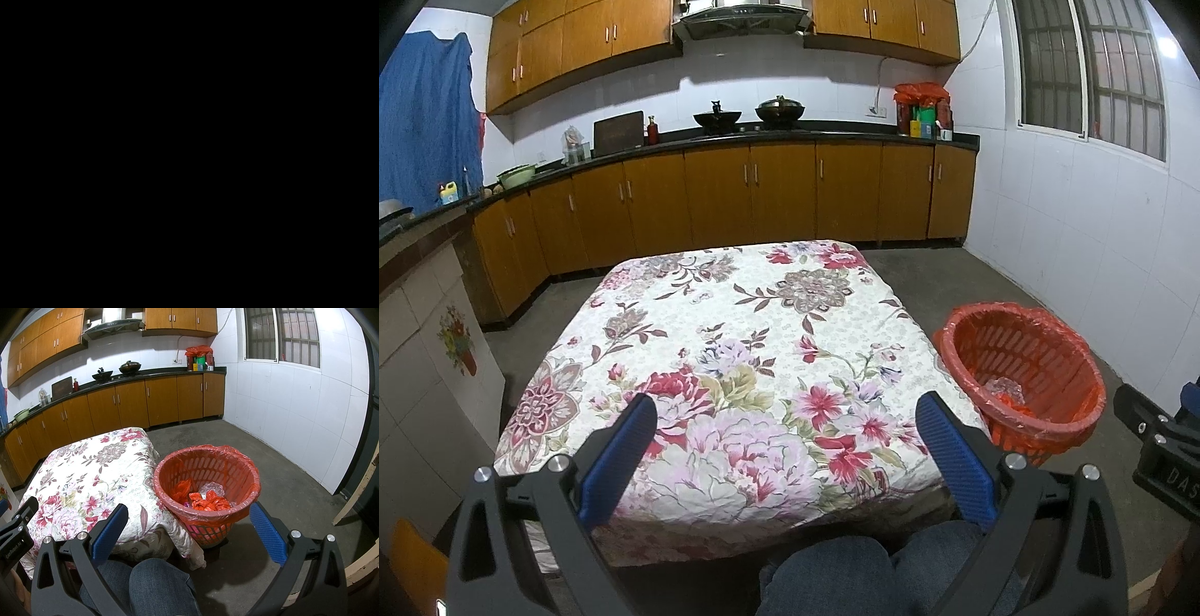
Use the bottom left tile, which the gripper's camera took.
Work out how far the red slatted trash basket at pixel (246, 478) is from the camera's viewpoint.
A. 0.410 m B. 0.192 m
A. 0.410 m
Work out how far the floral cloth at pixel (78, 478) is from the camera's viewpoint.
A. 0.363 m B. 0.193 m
A. 0.363 m
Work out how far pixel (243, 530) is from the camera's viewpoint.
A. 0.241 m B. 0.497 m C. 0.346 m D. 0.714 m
D. 0.714 m
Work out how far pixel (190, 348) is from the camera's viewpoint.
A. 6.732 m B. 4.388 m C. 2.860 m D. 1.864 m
D. 1.864 m
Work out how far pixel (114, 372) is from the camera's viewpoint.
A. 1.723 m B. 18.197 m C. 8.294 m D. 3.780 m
A. 1.723 m
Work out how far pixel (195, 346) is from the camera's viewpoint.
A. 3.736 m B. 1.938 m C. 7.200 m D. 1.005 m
B. 1.938 m
